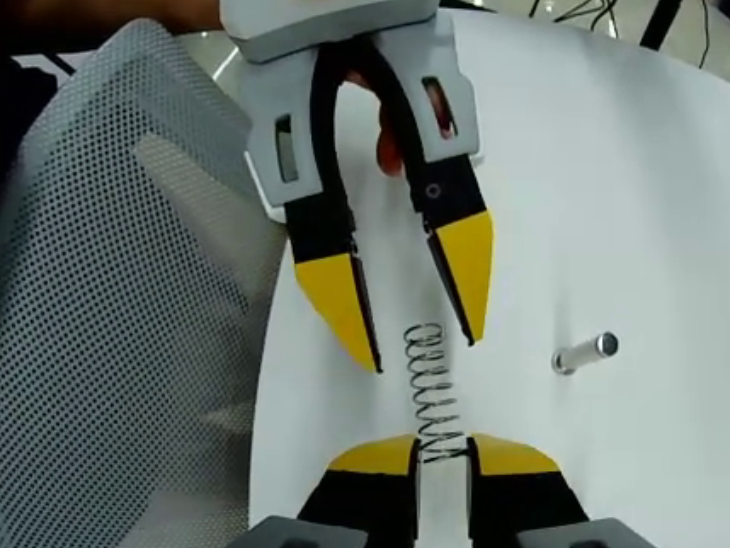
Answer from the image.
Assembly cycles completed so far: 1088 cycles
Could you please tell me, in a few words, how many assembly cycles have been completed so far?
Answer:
1088 cycles
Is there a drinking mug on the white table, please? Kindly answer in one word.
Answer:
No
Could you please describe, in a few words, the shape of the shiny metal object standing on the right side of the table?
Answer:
A short, thin cylinder
Depth to the spring at x=429, y=390, please. [inches]
Answer:
7.5
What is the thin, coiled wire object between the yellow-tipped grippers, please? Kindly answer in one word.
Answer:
Spring
